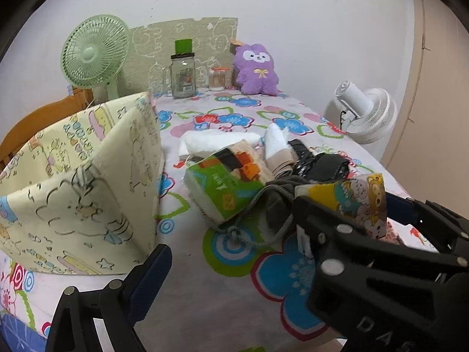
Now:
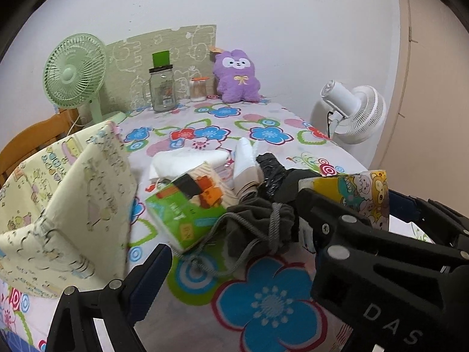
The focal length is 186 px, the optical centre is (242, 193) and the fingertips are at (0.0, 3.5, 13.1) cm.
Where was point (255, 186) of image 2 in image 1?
[290, 165]
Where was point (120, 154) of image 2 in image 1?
[155, 126]
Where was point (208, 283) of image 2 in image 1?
[247, 255]
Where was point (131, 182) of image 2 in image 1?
[161, 156]
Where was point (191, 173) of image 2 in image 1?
[232, 148]
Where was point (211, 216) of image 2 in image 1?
[251, 188]
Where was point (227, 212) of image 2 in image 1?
[269, 185]
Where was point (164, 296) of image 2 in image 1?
[201, 268]
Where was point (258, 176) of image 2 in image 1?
[292, 157]
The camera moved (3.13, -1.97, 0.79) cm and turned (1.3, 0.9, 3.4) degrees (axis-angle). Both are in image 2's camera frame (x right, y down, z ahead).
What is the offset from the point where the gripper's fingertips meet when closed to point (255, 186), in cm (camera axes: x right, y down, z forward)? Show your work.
Same point in image 1: (290, 165)
Lens distortion: small
With the camera's turn undone = (290, 165) rotated by (-1.3, -0.9, -3.4) degrees = (285, 167)
Parallax in x = 285 - 255 = 30 px
Pixels from centre = 285 - 242 = 43 px
Depth = (focal length * move right - pixels from centre * move ahead) / parallax = (186 * 3.13 - 43 * 0.79) / 30 = (582.18 - 33.97) / 30 = 548.21 / 30 = 18.3 cm
Right of the camera = (x - centre x) * depth / focal length = (255 - 242) * 18.3 / 186 = 1.3 cm
Down from the camera = (y - centre y) * depth / focal length = (186 - 193) * 18.3 / 186 = -0.7 cm
Offset = (right, down, depth) - fingertips = (1.3, -0.7, 18.3) - (0.0, 3.5, 13.1) = (1.3, -4.2, 5.2) cm
Is that point where the fingertips would close? no
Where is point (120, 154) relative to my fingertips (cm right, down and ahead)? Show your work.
Same point in image 1: (155, 126)
Lens distortion: too large to triangulate
Depth by eye ~ 16.8 cm
Right of the camera ~ -13.3 cm
Down from the camera ~ -4.3 cm
Offset = (right, down, depth) - fingertips = (-13.3, -4.3, 16.8) - (0.0, 3.5, 13.1) = (-13.3, -7.8, 3.7) cm
Is that point where the fingertips would close? no
